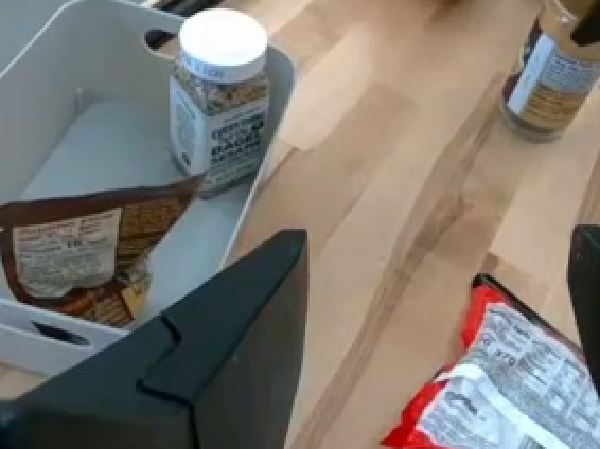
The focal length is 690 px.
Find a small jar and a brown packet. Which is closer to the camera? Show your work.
Small jar: at (221, 96), depth: about 35.5 cm
Brown packet: at (87, 246), depth: about 28.2 cm
Depths: 28.2 < 35.5
Closer to the camera: brown packet
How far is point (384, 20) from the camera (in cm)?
58.2
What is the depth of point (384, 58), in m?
0.549
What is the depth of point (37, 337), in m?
0.282
